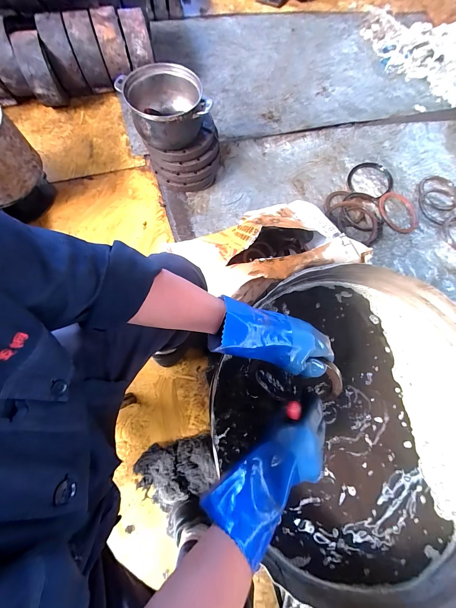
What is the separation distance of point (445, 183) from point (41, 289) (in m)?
1.316

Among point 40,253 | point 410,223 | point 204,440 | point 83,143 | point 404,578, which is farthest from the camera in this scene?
point 83,143

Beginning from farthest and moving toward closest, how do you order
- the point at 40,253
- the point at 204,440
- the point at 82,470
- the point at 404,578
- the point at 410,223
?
the point at 410,223, the point at 204,440, the point at 404,578, the point at 82,470, the point at 40,253

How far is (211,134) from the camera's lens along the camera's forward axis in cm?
76.5

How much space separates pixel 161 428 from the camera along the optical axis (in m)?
0.748

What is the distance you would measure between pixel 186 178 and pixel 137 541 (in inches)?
40.67

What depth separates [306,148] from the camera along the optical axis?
3.047 ft

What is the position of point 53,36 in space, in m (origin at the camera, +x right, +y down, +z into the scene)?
(-0.601, -0.925, 0.879)

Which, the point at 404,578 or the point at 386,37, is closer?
the point at 404,578

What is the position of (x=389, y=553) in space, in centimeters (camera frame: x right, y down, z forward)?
(28.2, 43.4, 44.3)

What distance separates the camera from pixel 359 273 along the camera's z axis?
1.652 ft

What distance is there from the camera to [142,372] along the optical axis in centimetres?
78.0

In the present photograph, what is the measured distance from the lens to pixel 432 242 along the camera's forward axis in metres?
0.879

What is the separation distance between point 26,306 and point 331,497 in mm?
562

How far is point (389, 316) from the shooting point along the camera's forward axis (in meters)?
0.553

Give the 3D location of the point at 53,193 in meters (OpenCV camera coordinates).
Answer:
(-0.624, -0.399, 0.926)

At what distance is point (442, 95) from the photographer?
0.998 m

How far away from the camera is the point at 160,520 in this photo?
681 mm

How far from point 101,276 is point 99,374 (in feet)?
0.606

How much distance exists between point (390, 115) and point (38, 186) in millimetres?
1380

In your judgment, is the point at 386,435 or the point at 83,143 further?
the point at 83,143

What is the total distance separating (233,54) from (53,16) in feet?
2.182

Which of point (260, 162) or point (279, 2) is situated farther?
point (279, 2)
